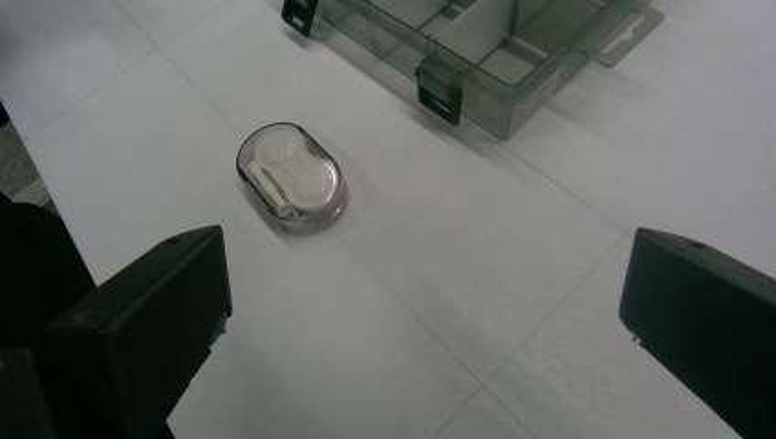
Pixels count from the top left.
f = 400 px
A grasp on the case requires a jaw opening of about 4.0 centimeters.
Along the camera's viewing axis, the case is 19.4 centimeters out.
